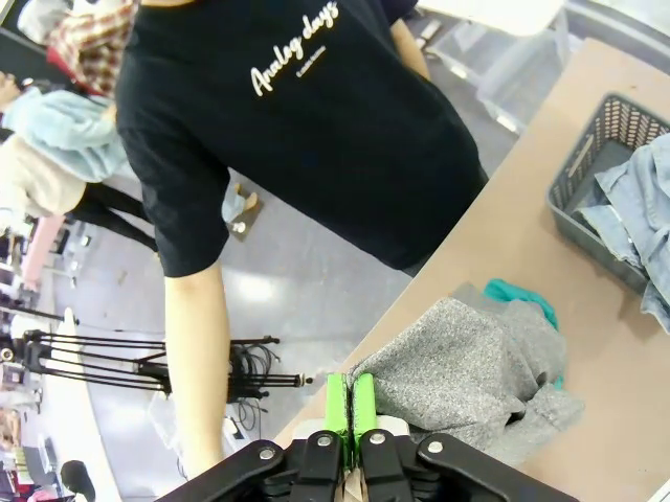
1. From the camera's point of view, how much farther is the spot at pixel (x=95, y=457) than the spot at pixel (x=463, y=270) (mm)? Roughly is fine. Use a full sentence.
Relative to the camera, the spot at pixel (x=95, y=457) is deeper than the spot at pixel (x=463, y=270) by 626 mm.
2. how far the spot at pixel (x=42, y=91) from the spot at pixel (x=531, y=108)
I need it in mm. Roughly is fine. Use a full sentence.
In the real scene, the spot at pixel (x=42, y=91) and the spot at pixel (x=531, y=108) are separated by 2150 mm, point to point.
3. The spot at pixel (x=277, y=177) — depth (mm)? Roughly is fine. Use a full sentence.
The spot at pixel (x=277, y=177) is at a depth of 499 mm.
